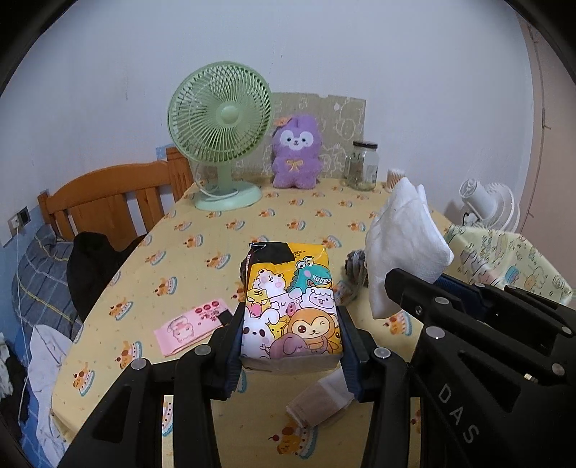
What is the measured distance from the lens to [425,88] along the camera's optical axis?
503 millimetres

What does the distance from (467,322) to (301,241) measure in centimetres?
31.8

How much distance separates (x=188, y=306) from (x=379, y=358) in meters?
0.24

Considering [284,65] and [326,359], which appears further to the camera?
[284,65]

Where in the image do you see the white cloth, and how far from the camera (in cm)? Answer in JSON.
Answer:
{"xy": [407, 245], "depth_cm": 11.4}

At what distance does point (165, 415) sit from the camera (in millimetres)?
130

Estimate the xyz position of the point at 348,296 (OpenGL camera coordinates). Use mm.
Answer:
(71, -54, -262)

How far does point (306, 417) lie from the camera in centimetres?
13.7

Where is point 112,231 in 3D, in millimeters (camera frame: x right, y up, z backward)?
(-738, 84, -694)

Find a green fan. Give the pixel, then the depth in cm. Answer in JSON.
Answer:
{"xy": [221, 140], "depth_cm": 36.4}

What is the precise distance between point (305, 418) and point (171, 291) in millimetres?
227

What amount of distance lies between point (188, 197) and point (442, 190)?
0.92 metres

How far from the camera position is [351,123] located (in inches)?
23.43

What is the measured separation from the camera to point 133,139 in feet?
1.78

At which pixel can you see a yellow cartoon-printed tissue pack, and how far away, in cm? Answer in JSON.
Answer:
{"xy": [290, 306], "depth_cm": 10.6}

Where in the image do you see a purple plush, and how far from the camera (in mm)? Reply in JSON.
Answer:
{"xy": [295, 155], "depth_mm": 549}

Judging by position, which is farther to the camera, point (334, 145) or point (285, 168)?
point (334, 145)

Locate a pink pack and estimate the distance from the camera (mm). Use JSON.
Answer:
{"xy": [191, 326], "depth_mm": 209}

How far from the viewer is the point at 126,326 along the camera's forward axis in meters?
0.20

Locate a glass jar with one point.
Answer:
(364, 166)

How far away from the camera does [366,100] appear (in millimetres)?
549

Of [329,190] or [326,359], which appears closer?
[326,359]

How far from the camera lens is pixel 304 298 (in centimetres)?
10.8
